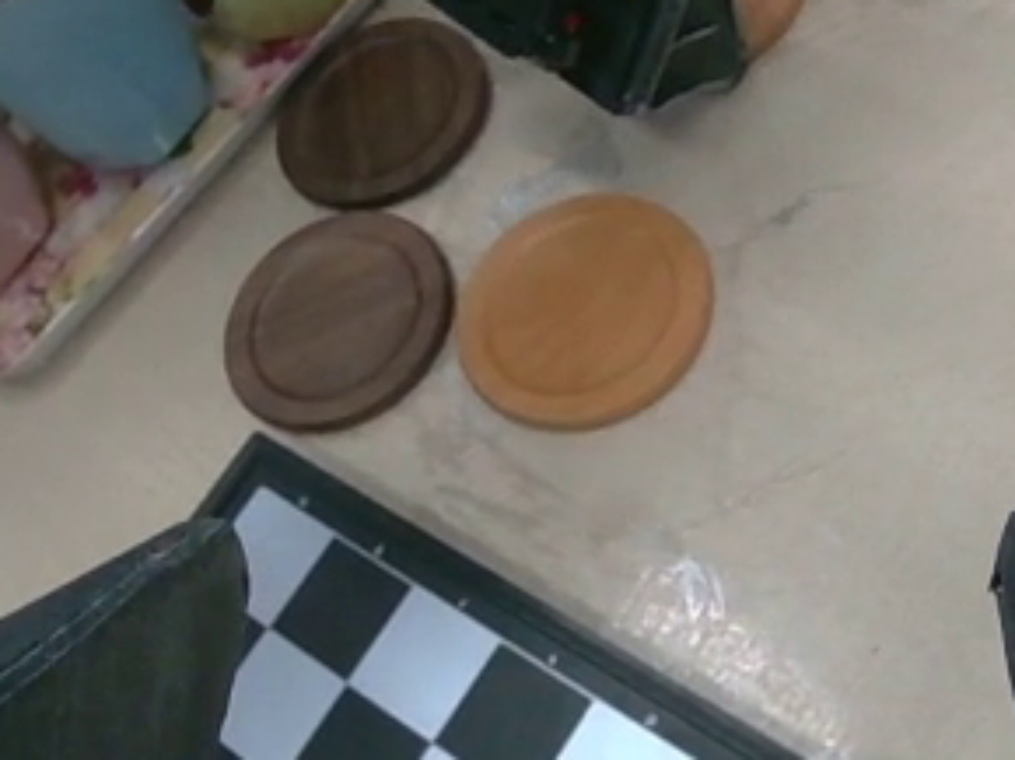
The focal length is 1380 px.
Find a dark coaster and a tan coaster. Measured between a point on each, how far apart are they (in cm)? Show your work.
Dark coaster: pixel (393, 106), depth ≈ 54.0 cm
Tan coaster: pixel (593, 299), depth ≈ 47.0 cm
Gap across the image ≈ 11.3 cm
Depth gap = 54.0 - 47.0 = 7.0 cm
Straight-line distance = √(gap across the image² + depth gap²) = √(11.3² + 7.0²) = 13.3 cm
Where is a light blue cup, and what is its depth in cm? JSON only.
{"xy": [89, 61], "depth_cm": 50.3}
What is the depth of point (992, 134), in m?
0.460
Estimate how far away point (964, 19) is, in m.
0.485
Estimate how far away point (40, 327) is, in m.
0.544
